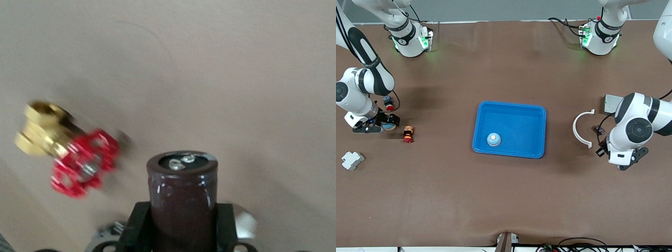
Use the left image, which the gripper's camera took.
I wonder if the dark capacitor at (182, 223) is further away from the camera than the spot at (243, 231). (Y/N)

N

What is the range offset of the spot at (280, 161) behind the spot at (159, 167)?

by 0.090m

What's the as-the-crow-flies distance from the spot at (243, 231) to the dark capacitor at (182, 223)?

Close to 0.106m.

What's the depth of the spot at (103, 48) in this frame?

That's 0.255m.

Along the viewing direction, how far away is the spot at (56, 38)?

Somewhere near 0.264m.

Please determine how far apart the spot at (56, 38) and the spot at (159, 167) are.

It's about 0.166m.

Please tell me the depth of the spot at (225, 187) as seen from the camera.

Around 0.250m.

